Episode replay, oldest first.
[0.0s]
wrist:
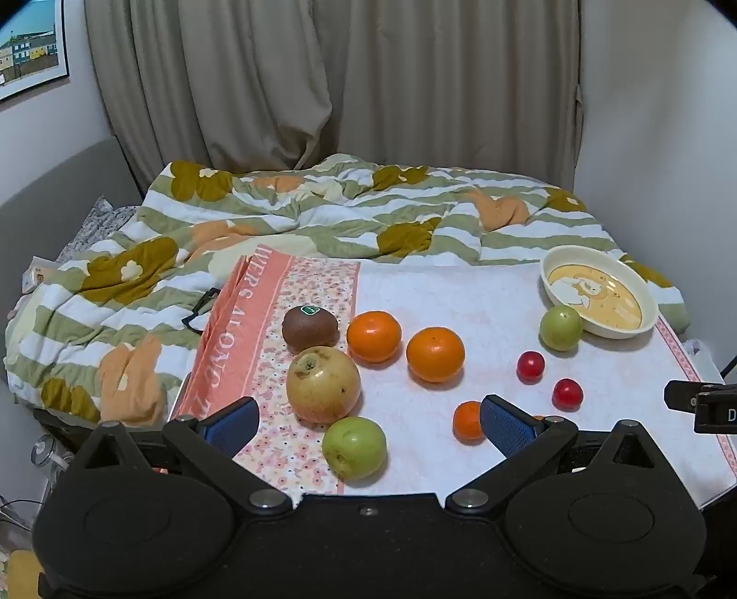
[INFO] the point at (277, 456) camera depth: 30.0 cm
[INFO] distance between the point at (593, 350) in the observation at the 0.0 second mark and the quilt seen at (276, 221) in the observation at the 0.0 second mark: 90.8 cm
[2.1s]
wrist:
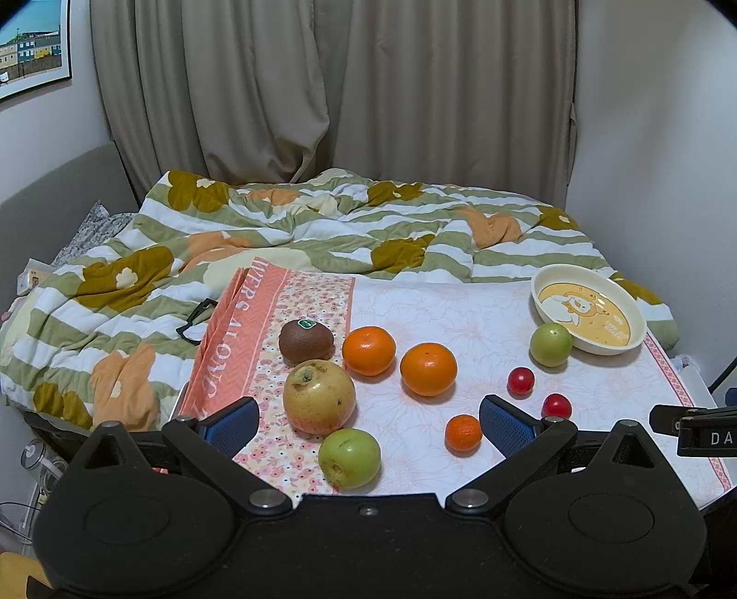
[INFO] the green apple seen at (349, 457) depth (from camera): 26.5 cm
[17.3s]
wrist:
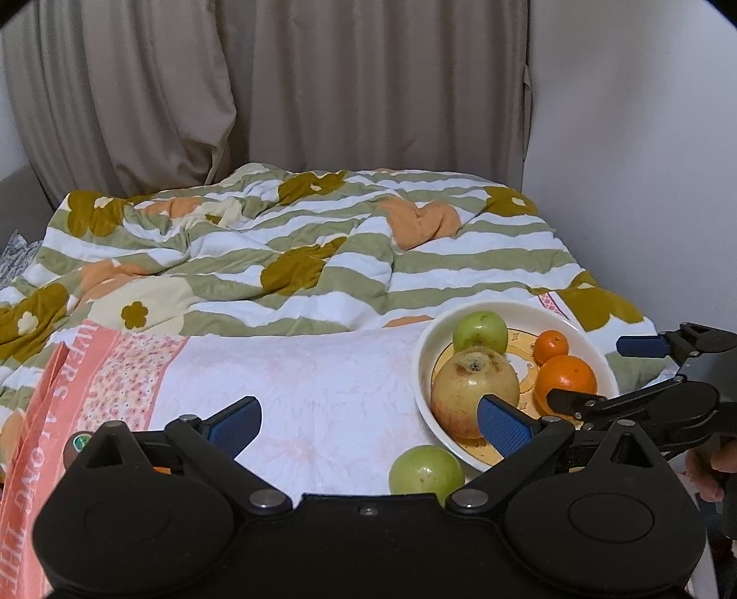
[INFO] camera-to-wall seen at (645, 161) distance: 58.2 cm
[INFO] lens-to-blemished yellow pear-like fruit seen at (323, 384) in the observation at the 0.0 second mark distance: 29.5 cm
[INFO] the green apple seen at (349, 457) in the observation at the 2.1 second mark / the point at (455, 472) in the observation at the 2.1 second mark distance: 10.6 cm
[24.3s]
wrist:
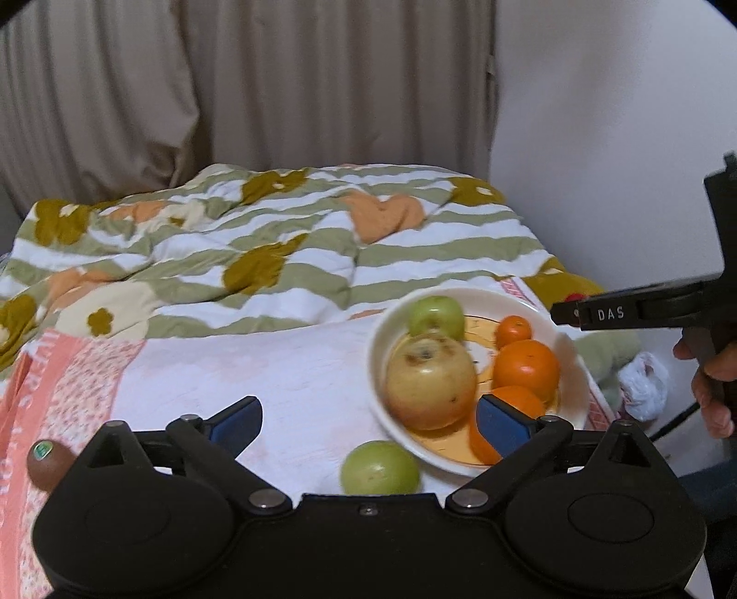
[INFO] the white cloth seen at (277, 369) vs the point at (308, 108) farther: the point at (308, 108)
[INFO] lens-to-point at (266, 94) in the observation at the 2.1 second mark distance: 111.8 cm
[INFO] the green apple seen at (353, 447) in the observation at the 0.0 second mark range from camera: 26.0 cm
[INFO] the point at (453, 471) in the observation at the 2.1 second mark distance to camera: 29.7 cm
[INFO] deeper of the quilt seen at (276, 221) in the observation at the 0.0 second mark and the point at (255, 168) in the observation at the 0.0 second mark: the point at (255, 168) in the observation at the 0.0 second mark
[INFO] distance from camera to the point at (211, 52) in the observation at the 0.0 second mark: 96.5 cm
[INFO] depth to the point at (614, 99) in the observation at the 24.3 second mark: 54.5 cm
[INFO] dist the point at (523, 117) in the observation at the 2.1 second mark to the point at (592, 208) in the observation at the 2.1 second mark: 52.4 cm
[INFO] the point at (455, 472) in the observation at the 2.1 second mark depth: 29.5 cm
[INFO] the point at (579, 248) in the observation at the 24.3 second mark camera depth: 84.3 cm
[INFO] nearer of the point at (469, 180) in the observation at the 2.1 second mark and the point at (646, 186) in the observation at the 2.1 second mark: the point at (646, 186) in the observation at the 2.1 second mark
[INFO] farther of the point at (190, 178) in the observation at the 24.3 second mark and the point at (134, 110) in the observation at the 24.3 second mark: the point at (190, 178) in the observation at the 24.3 second mark
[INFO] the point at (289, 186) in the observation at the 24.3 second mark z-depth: 103.6 cm
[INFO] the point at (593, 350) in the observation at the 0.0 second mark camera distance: 37.0 cm
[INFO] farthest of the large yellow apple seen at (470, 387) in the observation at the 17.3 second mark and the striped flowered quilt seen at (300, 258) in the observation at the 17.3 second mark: the striped flowered quilt
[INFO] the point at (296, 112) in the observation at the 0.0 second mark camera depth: 117.3 cm
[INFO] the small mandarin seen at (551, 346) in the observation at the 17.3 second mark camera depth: 30.3 cm
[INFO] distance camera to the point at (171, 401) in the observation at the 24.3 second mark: 27.9 cm
